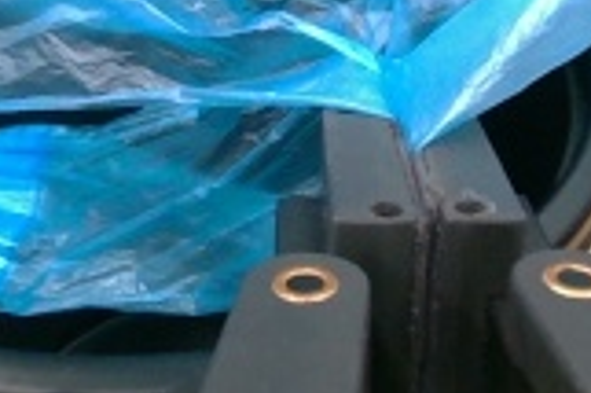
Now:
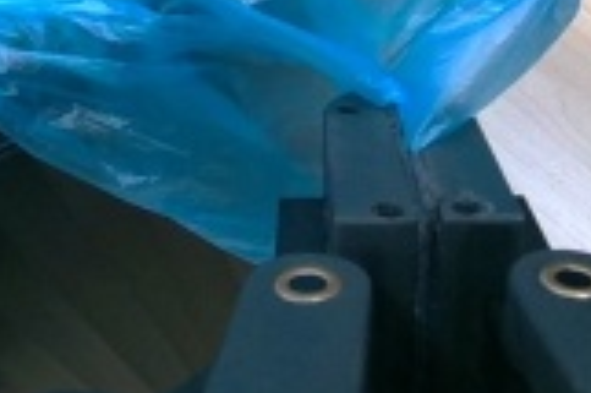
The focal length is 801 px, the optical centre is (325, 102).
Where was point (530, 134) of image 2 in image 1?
hidden
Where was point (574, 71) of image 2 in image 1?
hidden
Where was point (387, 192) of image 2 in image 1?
on the gripper
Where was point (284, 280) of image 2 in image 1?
on the gripper
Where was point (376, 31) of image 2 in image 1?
hidden
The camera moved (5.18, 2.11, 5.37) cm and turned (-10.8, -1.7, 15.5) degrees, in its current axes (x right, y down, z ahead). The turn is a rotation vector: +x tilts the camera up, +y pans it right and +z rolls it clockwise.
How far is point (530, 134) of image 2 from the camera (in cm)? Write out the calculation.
Match in image 1: hidden, so can't triangulate
Depth by eye ≈ 39.5 cm
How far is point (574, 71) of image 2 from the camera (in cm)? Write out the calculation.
Match in image 1: hidden, so can't triangulate
Depth by eye ≈ 41.7 cm
